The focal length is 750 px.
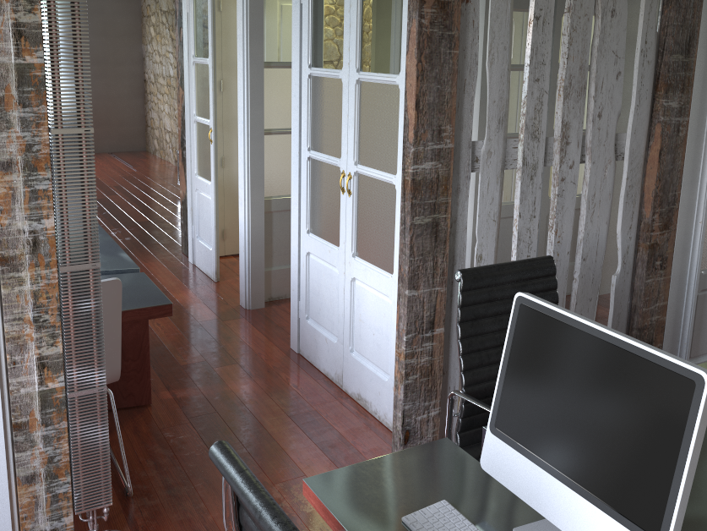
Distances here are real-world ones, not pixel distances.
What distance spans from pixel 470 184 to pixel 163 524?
8.98 feet

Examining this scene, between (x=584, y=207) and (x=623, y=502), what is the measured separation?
1.92 metres

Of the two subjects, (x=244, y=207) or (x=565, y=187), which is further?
(x=244, y=207)

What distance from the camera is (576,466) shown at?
59.3 inches

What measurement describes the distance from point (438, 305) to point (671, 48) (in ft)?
4.90

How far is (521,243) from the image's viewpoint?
9.86 feet

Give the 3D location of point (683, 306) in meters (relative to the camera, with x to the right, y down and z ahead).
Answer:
(1.56, 0.19, 3.56)

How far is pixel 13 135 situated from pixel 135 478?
5.35ft

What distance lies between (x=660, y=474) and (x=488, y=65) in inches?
68.7

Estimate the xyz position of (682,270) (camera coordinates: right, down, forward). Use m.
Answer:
(1.53, 0.02, 3.50)

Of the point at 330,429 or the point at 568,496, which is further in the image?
the point at 330,429

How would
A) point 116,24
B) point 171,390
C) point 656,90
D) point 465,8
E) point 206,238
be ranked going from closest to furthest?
point 465,8 → point 656,90 → point 171,390 → point 206,238 → point 116,24

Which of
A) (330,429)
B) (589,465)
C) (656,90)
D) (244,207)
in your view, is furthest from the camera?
(244,207)

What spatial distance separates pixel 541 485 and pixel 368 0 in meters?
2.35

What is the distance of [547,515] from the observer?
5.14 ft

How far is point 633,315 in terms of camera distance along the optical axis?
3.47 m

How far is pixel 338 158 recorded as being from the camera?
367cm

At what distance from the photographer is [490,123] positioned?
2.77 metres

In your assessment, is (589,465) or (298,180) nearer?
(589,465)

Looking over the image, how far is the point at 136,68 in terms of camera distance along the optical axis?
11410mm

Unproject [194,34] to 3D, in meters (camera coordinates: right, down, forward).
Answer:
(-1.17, -1.69, 5.37)

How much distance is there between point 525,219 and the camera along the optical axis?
2.98 metres

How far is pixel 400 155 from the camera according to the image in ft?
10.3
